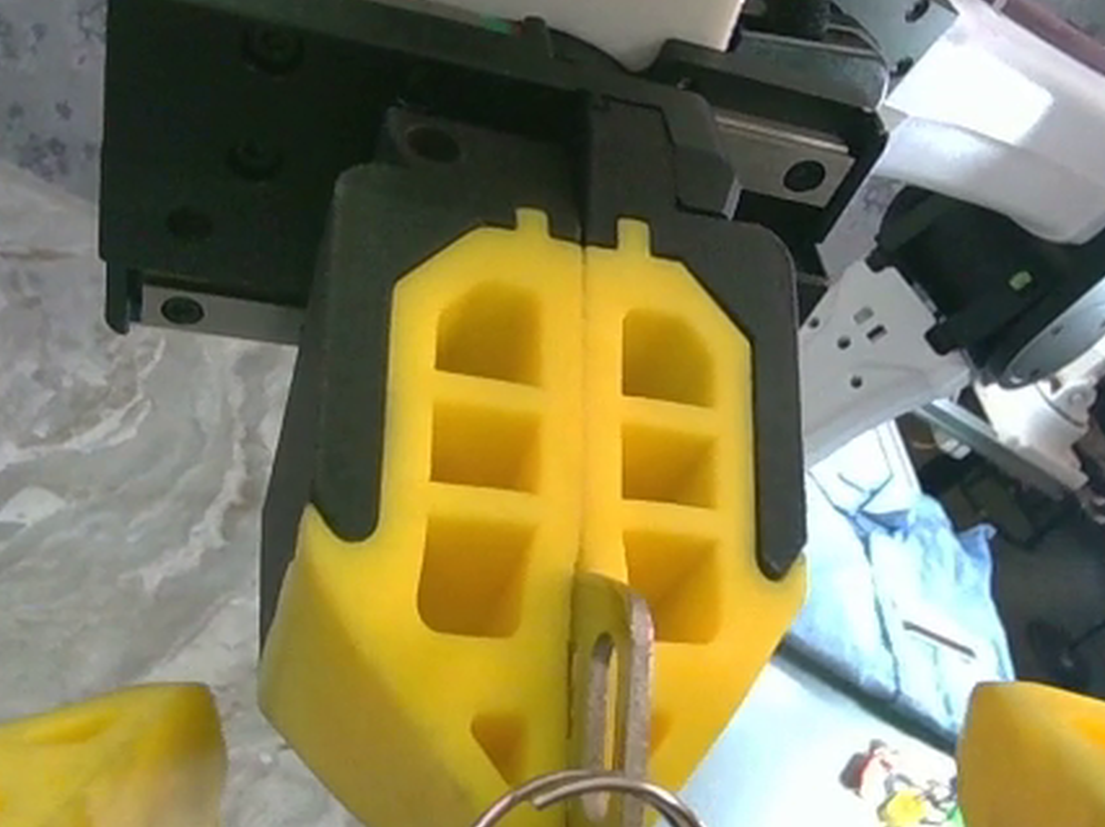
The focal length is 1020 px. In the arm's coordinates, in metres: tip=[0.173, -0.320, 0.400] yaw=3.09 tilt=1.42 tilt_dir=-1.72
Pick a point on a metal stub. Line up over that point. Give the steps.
Metal stub: pixel (610, 628)
Going straight down, the gripper lands at: (589, 739)
Error right in the image: about -0.006 m (measured parallel to the ground, though from here the point appears right of the landing spot)
Error up in the image: about 0.001 m
Image right, in the arm's axes = (cos(yaw), sin(yaw)) = (cos(3.09), sin(3.09)) = (-0.999, 0.052)
Image up, in the arm's axes = (-sin(yaw), cos(yaw)) = (-0.052, -0.999)
Move = error right * image right + error up * image up = -0.006 * (-0.999, 0.052) + 0.001 * (-0.052, -0.999) = (0.006, -0.001) m
New position = tip + move = (0.173, -0.320) + (0.006, -0.001) = (0.179, -0.321) m
Length of the move = sqrt(0.006^2 + (-0.001)^2) = 0.006 m
Already lined up (within 0.02 m)? 0.006 < 0.02, so yes
